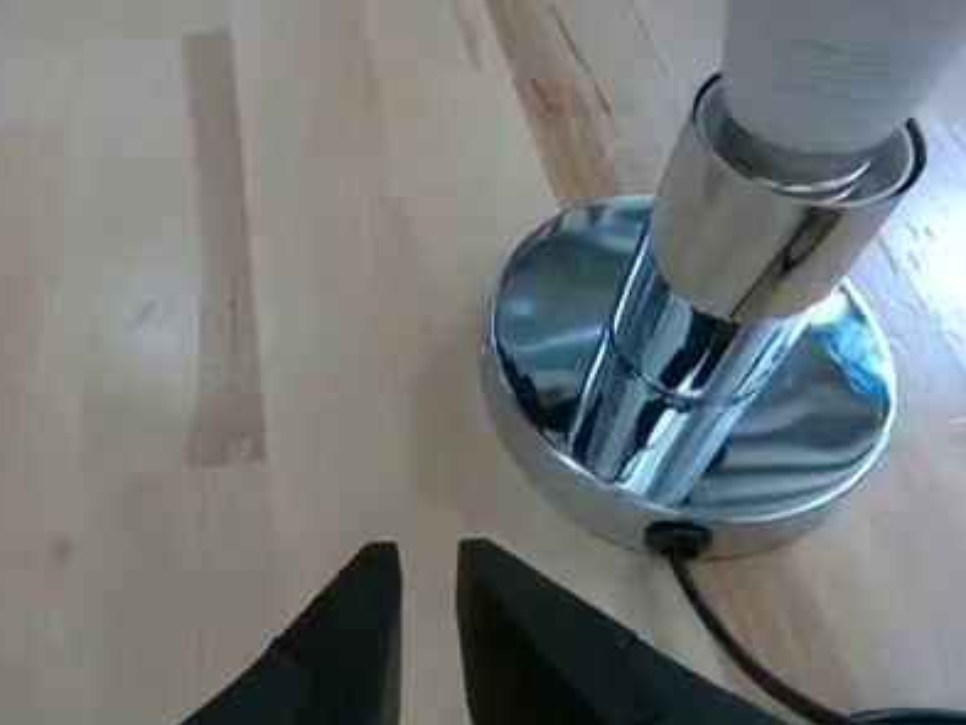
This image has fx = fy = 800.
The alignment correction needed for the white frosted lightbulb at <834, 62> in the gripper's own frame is 5.3 centimetres to the right and 6.5 centimetres up.
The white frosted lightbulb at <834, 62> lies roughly 8.7 centimetres from the fingertips.
